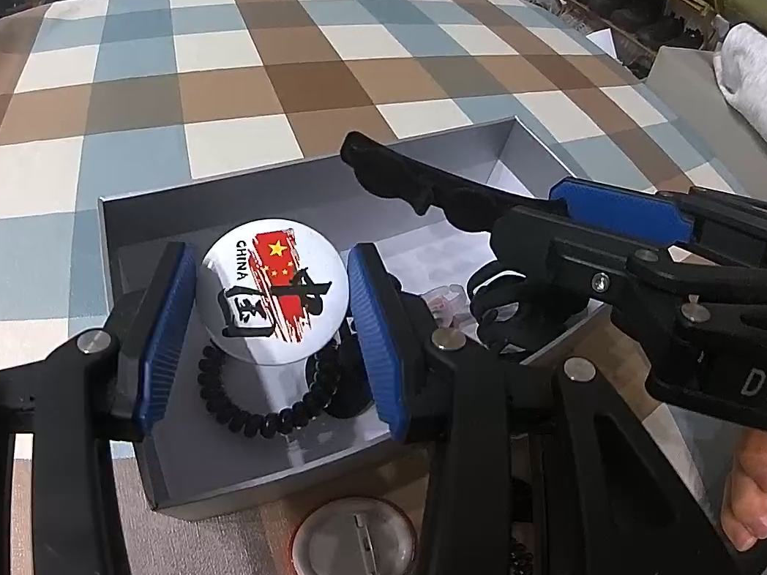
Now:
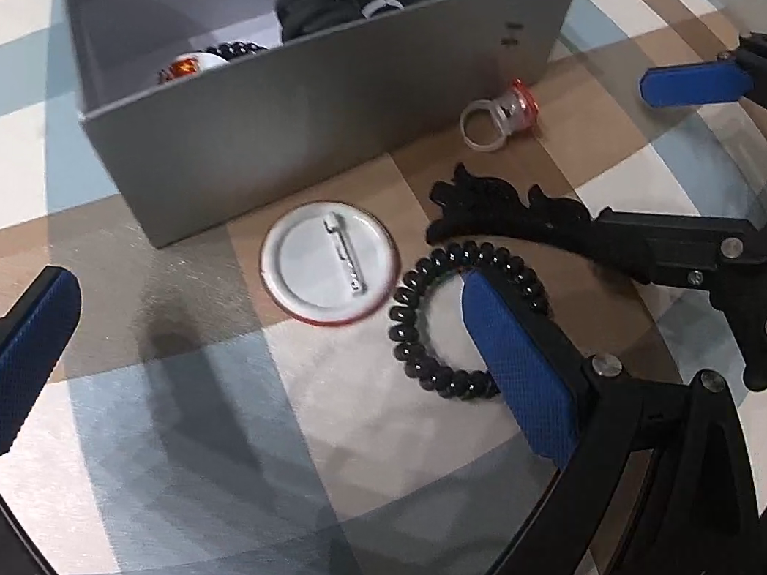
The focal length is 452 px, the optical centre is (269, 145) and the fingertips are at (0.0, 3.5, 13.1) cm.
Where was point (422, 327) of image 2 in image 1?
out of view
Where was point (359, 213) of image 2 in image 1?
[388, 508]
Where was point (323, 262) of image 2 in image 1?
[348, 553]
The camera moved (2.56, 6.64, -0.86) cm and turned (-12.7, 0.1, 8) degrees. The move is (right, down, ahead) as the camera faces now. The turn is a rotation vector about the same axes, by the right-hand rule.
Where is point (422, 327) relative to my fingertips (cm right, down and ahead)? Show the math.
Match in image 1: out of view, so can't triangulate
Estimated depth ≈ 12.1 cm
Right of the camera ≈ 4.5 cm
Down from the camera ≈ 5.4 cm
From the fingertips = (right, down, depth) - fingertips = (4.5, 5.4, 12.1) - (0.0, 3.5, 13.1) = (4.5, 1.9, -1.0) cm
Would closing now pinch that exact spot? maybe
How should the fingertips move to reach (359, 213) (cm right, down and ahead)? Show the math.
Match in image 1: (388, 508)
Lens distortion: too large to triangulate
Estimated depth ≈ 14.3 cm
Right of the camera = (x - centre x) · depth / focal length = (359 - 269) · 14.3 / 452 = 2.8 cm
Down from the camera = (y - centre y) · depth / focal length = (213 - 145) · 14.3 / 452 = 2.2 cm
From the fingertips = (right, down, depth) - fingertips = (2.8, 2.2, 14.3) - (0.0, 3.5, 13.1) = (2.8, -1.3, 1.2) cm
Would closing now pinch that exact spot? no
